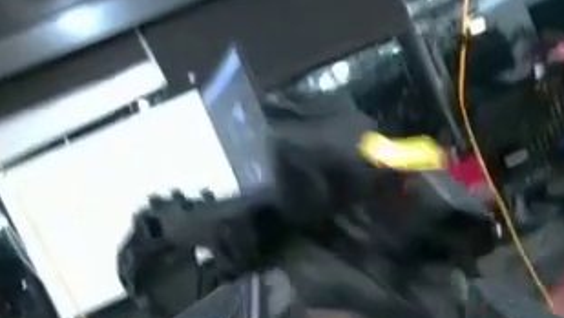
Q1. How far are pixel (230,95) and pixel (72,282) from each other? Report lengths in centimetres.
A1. Around 246.8 centimetres.

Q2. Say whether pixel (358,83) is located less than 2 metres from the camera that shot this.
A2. Nope.

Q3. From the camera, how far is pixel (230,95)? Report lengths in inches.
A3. Around 48.3 inches.

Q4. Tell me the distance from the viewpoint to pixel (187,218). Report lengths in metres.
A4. Around 0.534 metres.

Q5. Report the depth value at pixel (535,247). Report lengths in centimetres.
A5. Around 328.6 centimetres.

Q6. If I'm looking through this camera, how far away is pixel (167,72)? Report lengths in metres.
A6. Around 3.546 metres.

